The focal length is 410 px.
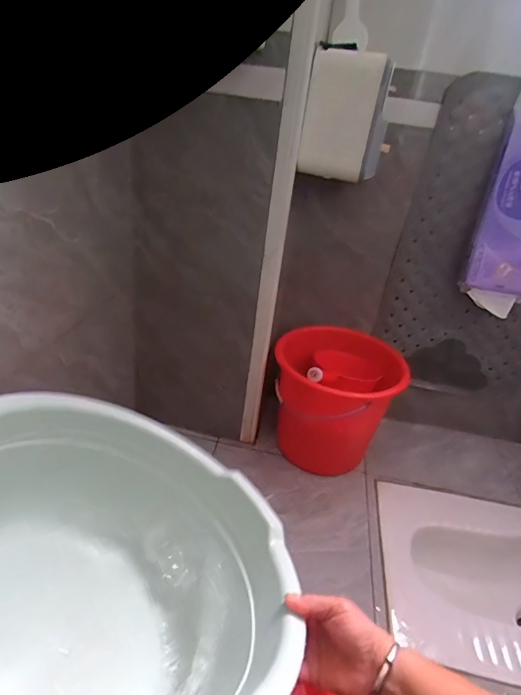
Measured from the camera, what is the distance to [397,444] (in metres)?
1.202

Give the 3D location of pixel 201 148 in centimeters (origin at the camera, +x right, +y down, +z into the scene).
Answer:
(-12.0, -40.4, 83.7)

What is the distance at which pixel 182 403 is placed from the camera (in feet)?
3.780

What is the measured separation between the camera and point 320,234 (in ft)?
3.705

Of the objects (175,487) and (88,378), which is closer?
(175,487)

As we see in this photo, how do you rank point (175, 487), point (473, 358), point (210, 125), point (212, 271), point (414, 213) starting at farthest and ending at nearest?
point (473, 358) > point (414, 213) > point (212, 271) > point (210, 125) > point (175, 487)

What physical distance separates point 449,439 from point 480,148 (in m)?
0.810

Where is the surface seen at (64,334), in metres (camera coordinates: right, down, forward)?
(-0.349, -0.023, 0.733)

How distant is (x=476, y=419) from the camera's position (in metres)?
1.298

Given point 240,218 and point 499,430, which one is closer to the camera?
point 240,218

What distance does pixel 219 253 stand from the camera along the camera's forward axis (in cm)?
90.6

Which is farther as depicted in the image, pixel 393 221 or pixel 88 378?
pixel 393 221

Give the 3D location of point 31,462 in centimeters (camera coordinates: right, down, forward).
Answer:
(-27.6, 13.8, 49.6)

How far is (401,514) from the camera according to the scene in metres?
0.973

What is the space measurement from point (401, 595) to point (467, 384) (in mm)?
632

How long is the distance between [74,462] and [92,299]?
0.389 m

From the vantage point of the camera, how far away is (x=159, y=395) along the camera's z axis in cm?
113.7

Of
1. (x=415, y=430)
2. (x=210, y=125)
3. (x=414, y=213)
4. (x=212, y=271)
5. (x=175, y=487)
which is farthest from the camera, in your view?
(x=415, y=430)

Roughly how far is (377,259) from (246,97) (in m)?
0.524

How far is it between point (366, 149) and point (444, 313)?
52.3cm

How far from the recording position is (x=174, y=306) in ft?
3.303

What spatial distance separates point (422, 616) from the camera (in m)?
0.819

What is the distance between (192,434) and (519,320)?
3.002 ft
